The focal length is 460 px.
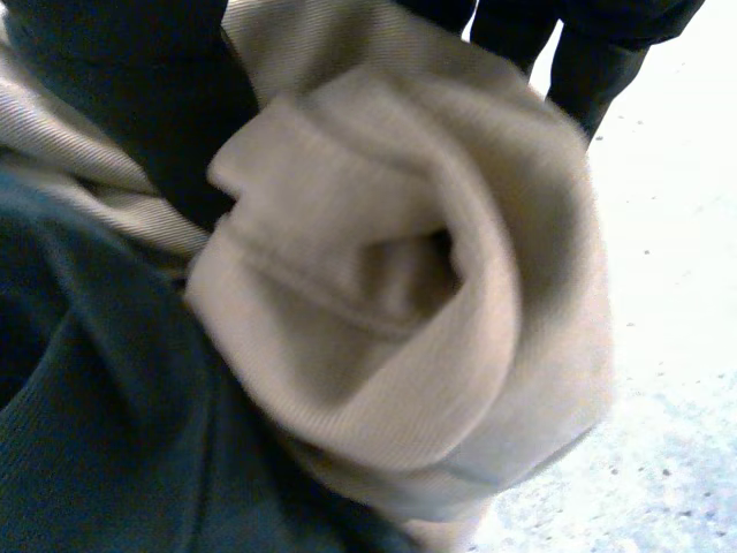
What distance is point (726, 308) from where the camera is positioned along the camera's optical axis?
18.97 inches

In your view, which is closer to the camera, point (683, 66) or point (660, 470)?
point (660, 470)

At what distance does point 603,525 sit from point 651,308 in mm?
228

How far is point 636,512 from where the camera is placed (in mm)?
442

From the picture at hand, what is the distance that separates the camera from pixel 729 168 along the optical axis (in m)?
0.519

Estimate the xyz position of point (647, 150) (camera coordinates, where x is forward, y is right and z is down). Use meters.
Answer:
(0.531, 0.335, -0.145)

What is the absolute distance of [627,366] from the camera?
0.475 meters

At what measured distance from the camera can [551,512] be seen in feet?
1.469

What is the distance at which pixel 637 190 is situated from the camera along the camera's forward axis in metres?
0.520

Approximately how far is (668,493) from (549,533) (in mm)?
124

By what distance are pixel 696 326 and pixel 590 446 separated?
17.3 cm

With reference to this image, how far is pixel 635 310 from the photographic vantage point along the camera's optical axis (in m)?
0.488

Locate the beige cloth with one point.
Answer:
(403, 289)

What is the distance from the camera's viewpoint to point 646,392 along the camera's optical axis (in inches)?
18.41

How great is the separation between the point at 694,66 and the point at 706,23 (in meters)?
0.065

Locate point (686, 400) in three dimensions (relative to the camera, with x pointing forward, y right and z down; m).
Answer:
(0.463, 0.332, 0.131)

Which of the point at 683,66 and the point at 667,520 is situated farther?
the point at 683,66

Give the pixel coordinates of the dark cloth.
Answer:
(93,438)
